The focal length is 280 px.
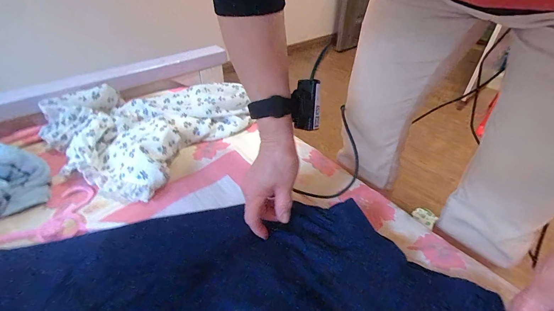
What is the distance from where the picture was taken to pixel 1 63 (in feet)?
1.806

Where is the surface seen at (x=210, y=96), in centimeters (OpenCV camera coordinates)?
(-14.4, -12.7, 60.2)

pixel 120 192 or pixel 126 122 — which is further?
pixel 126 122

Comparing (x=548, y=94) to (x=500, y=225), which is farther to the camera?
(x=500, y=225)

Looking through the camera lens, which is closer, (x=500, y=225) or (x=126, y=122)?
(x=500, y=225)

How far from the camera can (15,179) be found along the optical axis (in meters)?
0.432

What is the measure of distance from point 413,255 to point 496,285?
99mm

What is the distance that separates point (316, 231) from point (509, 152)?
289 millimetres

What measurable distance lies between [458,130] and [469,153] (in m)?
0.107

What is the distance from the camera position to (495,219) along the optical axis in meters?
0.398

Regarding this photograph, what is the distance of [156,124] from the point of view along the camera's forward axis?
528 mm

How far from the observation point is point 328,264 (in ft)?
1.213

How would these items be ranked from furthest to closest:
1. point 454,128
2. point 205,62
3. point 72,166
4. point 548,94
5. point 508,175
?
point 454,128 > point 205,62 > point 72,166 > point 508,175 > point 548,94

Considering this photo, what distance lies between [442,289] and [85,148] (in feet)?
1.910

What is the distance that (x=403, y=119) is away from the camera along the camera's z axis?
461mm

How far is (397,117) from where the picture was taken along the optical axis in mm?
460

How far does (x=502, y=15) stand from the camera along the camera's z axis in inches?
13.32

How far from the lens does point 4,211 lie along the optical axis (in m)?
0.416

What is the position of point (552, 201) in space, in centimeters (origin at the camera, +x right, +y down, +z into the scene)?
(35.0, 5.8, 35.5)

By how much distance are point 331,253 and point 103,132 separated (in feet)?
1.513

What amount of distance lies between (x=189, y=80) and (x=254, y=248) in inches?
20.57

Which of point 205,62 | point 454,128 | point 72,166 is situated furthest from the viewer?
point 454,128

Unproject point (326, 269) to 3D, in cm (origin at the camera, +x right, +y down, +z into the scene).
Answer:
(6.4, 15.0, 36.6)
